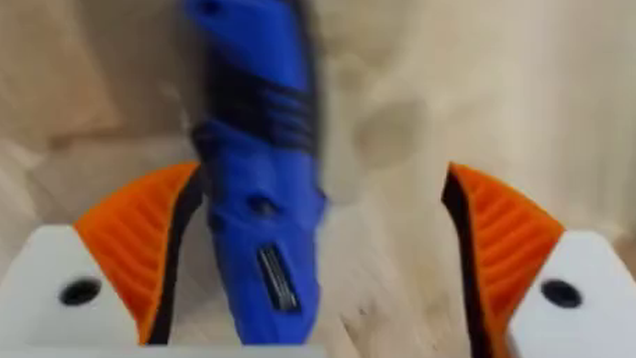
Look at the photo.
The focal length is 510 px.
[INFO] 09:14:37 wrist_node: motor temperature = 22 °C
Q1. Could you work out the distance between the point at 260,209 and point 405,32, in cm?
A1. approximately 10.5 cm

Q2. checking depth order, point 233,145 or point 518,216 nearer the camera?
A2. point 518,216

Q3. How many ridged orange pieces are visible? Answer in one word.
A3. Two

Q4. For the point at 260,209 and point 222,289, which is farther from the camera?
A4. point 222,289

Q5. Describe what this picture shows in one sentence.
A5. A blurry blue and black handheld tool lies on a pale brown surface, between the open jaws of a gripper.

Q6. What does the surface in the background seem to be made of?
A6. It seems to be made of wood.

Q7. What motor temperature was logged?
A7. The logged motor temperature was 22 °C.

